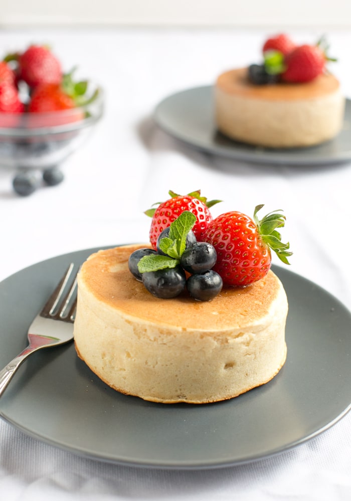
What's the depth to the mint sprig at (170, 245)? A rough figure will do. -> 42 cm
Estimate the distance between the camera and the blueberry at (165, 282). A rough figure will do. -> 42 cm
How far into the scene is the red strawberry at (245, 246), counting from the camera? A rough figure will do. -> 43 cm
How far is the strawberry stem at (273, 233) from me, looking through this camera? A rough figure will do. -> 43 cm
